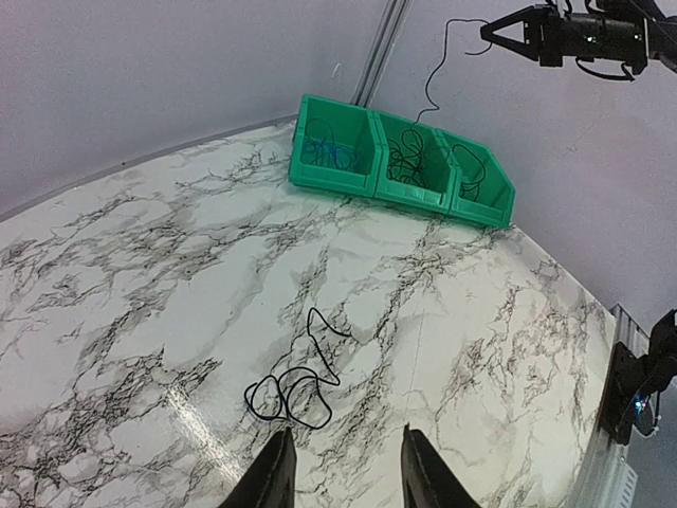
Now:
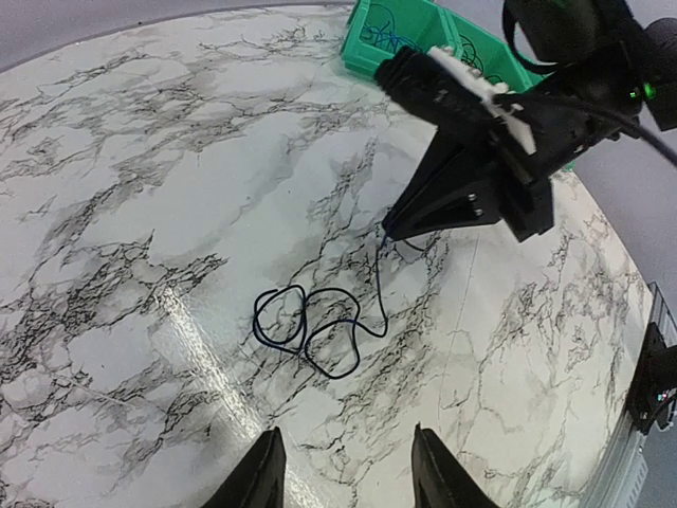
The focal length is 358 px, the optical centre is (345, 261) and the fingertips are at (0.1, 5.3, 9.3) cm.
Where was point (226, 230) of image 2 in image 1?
[218, 339]
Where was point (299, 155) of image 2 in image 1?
[266, 272]
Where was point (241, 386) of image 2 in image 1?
[243, 452]
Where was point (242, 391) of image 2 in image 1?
[244, 455]
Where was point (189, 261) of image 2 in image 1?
[194, 365]
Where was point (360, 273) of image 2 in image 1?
[324, 359]
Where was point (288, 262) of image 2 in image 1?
[267, 358]
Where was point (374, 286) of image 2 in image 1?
[336, 367]
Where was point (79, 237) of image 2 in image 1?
[107, 353]
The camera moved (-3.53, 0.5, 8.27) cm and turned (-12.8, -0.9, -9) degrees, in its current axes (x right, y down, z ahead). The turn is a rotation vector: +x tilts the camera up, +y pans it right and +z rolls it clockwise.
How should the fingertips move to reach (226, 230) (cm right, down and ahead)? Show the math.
Match in image 1: (218, 339)
Lens distortion: small
With the camera's turn undone = (218, 339) rotated by (12.8, 0.9, 9) degrees = (222, 238)
Shift in y = 238 − 230 = 8 px, too small to triangulate
Estimated depth ≈ 24.8 cm
Right of the camera ≈ -8.6 cm
Down from the camera ≈ -2.2 cm
Offset = (right, down, depth) − fingertips = (-8.6, -2.2, 24.8) − (0.1, 5.3, 9.3) = (-8.7, -7.5, 15.5) cm
Is that point where the fingertips would close? no
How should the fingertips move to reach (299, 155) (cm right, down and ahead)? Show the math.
Match in image 1: (266, 272)
Lens distortion: too large to triangulate
Estimated depth ≈ 30.2 cm
Right of the camera ≈ -4.0 cm
Down from the camera ≈ -9.3 cm
Offset = (right, down, depth) − fingertips = (-4.0, -9.3, 30.2) − (0.1, 5.3, 9.3) = (-4.1, -14.6, 20.9) cm
Is that point where the fingertips would close? no
